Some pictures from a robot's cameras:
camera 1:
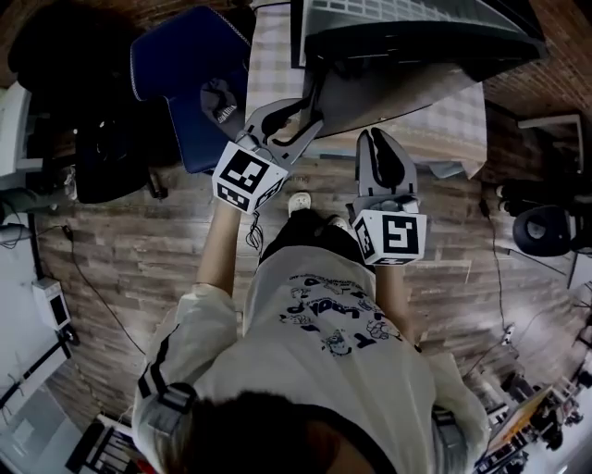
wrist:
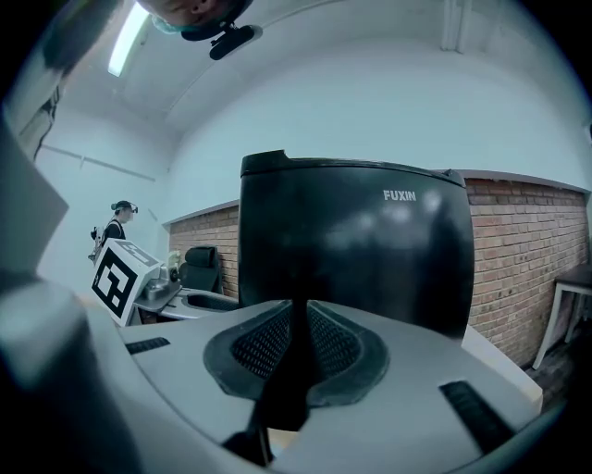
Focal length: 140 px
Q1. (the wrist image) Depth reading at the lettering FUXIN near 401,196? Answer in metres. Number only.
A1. 0.115

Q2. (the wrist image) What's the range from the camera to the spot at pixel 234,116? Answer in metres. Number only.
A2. 1.124

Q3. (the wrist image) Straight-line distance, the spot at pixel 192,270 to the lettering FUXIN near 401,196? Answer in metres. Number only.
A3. 1.382

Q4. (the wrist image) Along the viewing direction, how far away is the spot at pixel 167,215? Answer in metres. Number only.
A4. 1.592

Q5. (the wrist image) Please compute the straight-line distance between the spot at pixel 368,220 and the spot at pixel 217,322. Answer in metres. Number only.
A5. 0.132

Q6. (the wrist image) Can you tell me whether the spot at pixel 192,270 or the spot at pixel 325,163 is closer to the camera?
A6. spot at pixel 325,163

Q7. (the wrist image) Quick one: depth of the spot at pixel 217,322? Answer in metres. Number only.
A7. 0.062

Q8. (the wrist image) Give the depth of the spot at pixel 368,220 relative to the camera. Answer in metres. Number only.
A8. 0.113

